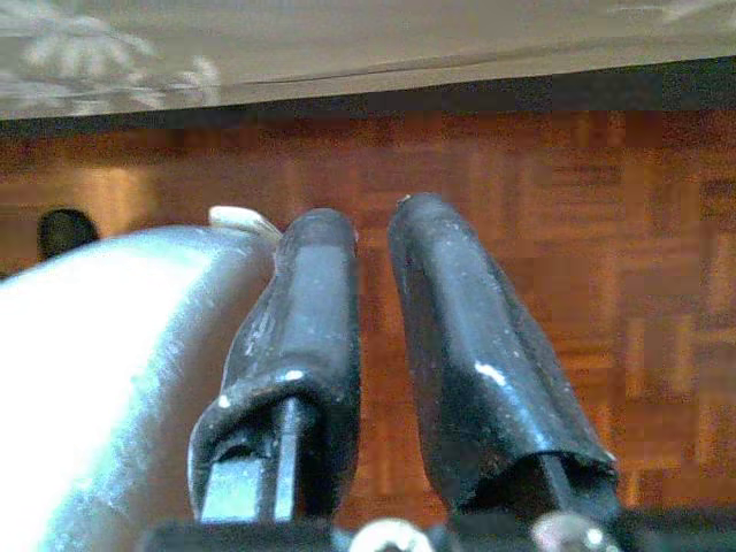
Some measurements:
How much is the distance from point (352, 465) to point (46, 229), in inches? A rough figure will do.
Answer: 30
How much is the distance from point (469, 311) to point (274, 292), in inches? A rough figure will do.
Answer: 1
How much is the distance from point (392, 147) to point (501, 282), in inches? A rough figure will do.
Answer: 25
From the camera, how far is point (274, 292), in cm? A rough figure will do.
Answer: 7
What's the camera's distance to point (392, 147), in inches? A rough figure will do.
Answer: 26
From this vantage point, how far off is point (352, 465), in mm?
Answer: 65
